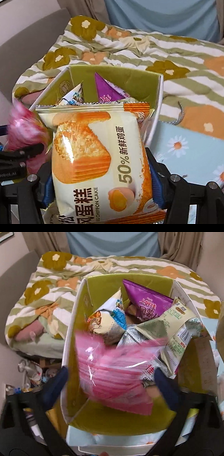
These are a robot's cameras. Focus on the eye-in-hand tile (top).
point x=129, y=59 depth estimate: 36 in.
spatial distance the daisy-print cloth near x=193, y=141 to the flowered quilt near x=204, y=69: 25 in.
direct distance the cake packet near x=97, y=160–point x=1, y=32: 54 in.
the flowered quilt near x=204, y=69 depth from viewpoint: 28 in.
the daisy-print cloth near x=193, y=141 depth (from camera): 12 in.
the cake packet near x=97, y=160 camera depth: 3 in.
